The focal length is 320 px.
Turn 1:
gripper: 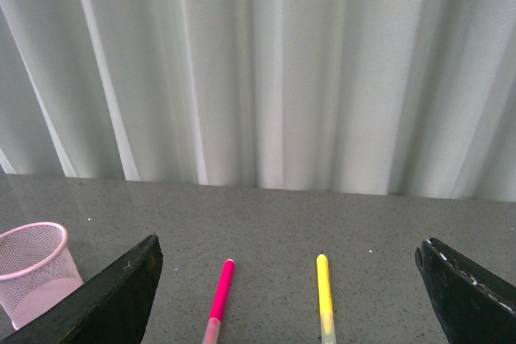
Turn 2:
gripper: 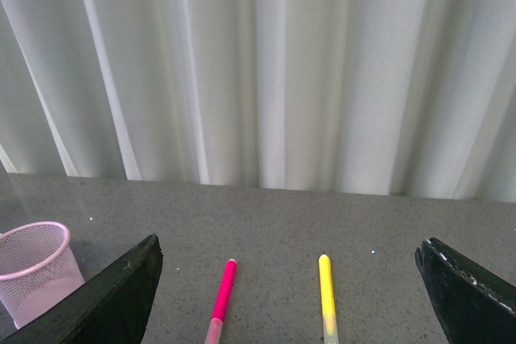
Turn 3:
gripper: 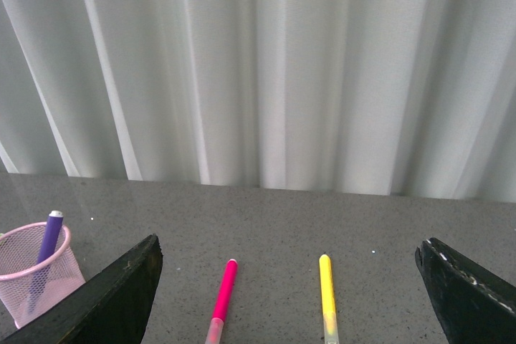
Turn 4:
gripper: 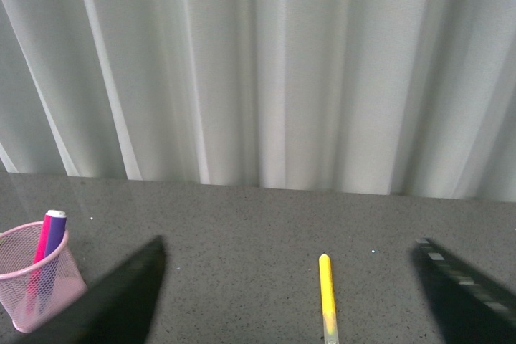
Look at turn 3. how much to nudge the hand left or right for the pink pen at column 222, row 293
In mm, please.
left: 60

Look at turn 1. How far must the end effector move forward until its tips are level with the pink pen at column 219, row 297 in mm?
215

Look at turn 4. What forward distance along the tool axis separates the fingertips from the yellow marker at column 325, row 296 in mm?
220

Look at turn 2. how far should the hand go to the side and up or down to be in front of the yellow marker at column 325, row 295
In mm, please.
right: 80; down: 284

